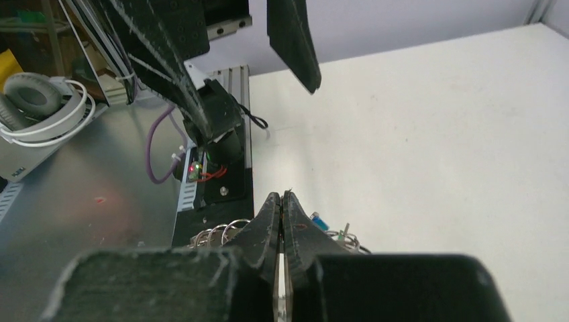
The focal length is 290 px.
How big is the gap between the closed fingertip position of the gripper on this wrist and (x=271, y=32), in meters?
0.138

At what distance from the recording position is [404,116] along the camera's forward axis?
0.540 metres

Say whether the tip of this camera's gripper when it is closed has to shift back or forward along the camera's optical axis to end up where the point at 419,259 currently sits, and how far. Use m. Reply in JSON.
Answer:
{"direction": "back", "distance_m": 0.117}

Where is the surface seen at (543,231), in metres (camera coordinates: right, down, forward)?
(0.331, 0.087, 0.367)

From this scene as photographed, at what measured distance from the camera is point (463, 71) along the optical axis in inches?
23.64

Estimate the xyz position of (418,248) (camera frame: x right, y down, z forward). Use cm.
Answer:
(17.4, 11.1, 37.6)

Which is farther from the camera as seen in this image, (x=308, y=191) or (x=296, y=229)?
(x=308, y=191)

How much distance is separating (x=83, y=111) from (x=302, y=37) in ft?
2.090

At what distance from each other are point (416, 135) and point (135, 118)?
59.7cm

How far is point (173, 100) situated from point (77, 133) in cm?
61.2

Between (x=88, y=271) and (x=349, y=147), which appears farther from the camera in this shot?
(x=349, y=147)

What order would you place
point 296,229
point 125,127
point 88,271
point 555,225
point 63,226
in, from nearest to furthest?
point 88,271 < point 296,229 < point 555,225 < point 63,226 < point 125,127

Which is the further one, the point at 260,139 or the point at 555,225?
the point at 260,139

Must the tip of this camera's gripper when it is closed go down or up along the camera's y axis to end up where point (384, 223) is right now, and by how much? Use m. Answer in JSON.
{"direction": "down", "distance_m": 0.066}

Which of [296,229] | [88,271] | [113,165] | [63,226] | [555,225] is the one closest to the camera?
[88,271]

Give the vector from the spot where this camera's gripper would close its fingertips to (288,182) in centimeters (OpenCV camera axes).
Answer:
(0.6, 1.3, 32.9)

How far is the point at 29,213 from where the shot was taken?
518 millimetres

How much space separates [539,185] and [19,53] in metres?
1.116

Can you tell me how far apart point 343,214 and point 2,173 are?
2.180 feet

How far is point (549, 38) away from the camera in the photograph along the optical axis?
63.1 centimetres

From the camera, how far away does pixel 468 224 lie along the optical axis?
15.22 inches

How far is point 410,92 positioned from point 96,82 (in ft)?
2.298

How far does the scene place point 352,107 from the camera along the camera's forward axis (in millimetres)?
576

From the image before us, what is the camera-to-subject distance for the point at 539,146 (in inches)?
17.75

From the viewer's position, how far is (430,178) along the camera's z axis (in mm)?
443

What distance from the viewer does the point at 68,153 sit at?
61.3 centimetres

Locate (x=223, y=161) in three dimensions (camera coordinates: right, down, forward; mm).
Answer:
(-109, -4, 509)
